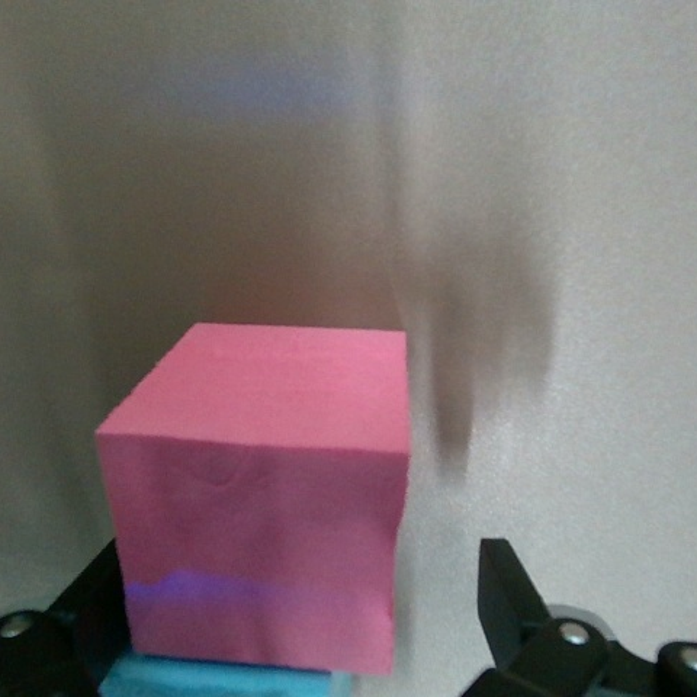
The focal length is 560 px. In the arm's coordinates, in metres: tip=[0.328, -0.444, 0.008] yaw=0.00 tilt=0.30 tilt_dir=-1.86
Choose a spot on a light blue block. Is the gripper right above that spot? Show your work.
Light blue block: pixel (137, 675)
Spot straight below the gripper: (322, 527)
Offset right in the image ≈ -0.034 m
Offset up in the image ≈ 0.007 m, after correcting for the viewing angle (in raw pixels, the point is below the landing spot)
Image right, in the arm's axes = (cos(yaw), sin(yaw)) = (cos(0.00), sin(0.00)) = (1.000, 0.000)
Image up, in the arm's axes = (-sin(yaw), cos(yaw)) = (0.000, 1.000)
Move = offset right × image right + offset up × image up = -0.034 × (1.000, 0.000) + 0.007 × (0.000, 1.000) = (-0.034, 0.007) m
Goal = tip + move = (0.328, -0.444) + (-0.034, 0.007) = (0.294, -0.437) m
Length of the move = √((-0.034)² + 0.007²) = 0.035 m
Lined up (within 0.02 m)? 0.035 ≥ 0.02, so no
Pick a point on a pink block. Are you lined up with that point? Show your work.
Pink block: pixel (256, 453)
Spot straight below the gripper: (322, 527)
Offset right in the image ≈ -0.003 m
Offset up in the image ≈ 0.063 m
Image right, in the arm's axes = (cos(yaw), sin(yaw)) = (cos(0.00), sin(0.00)) = (1.000, 0.000)
Image up, in the arm's axes = (-sin(yaw), cos(yaw)) = (0.000, 1.000)
Move = offset right × image right + offset up × image up = -0.003 × (1.000, 0.000) + 0.063 × (0.000, 1.000) = (-0.003, 0.063) m
Goal = tip + move = (0.328, -0.444) + (-0.003, 0.063) = (0.325, -0.381) m
Length of the move = √((-0.003)² + 0.063²) = 0.063 m
Lined up (within 0.02 m)? 0.063 ≥ 0.02, so no
